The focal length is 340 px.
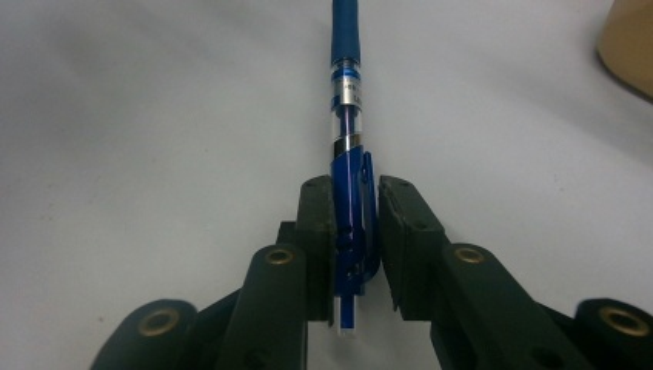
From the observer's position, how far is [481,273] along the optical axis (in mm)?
62

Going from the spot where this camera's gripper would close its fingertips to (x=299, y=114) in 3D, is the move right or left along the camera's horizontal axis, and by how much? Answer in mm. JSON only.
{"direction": "left", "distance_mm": 20}

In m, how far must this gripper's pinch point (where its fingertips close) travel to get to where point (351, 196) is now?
0.022

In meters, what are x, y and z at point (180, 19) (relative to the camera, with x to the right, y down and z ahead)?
(-0.074, -0.084, 0.170)

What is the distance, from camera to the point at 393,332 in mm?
103

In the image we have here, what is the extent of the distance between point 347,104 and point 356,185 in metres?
0.027

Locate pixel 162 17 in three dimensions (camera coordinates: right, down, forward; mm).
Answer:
(-84, -86, 171)

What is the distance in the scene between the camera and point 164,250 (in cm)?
11.8

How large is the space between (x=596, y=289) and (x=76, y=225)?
0.593ft

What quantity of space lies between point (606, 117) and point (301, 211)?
0.134 meters

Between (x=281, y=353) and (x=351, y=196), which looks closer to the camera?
(x=281, y=353)

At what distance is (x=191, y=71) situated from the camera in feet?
0.504

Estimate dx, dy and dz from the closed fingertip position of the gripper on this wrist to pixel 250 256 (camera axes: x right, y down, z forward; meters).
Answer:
(-0.035, 0.018, 0.003)

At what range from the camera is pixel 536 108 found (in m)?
0.136

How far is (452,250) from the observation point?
6.9 centimetres

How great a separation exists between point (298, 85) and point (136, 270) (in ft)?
0.315

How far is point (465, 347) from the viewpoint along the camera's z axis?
2.37 inches

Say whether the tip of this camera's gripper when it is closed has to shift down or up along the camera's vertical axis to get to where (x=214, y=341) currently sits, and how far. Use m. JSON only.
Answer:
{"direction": "down", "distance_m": 0.020}

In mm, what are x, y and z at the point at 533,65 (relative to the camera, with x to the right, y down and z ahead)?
(92, -52, 146)

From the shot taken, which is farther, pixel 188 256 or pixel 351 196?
pixel 188 256

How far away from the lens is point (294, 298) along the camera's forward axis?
0.056 meters

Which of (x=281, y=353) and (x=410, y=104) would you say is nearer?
(x=281, y=353)

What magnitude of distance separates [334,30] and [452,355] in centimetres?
11.6

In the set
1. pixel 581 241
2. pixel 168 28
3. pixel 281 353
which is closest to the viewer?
pixel 281 353

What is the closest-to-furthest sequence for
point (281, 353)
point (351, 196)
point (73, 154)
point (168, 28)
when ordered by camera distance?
point (281, 353)
point (351, 196)
point (73, 154)
point (168, 28)

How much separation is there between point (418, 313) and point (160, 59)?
15.7 centimetres

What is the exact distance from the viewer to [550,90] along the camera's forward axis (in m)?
0.140
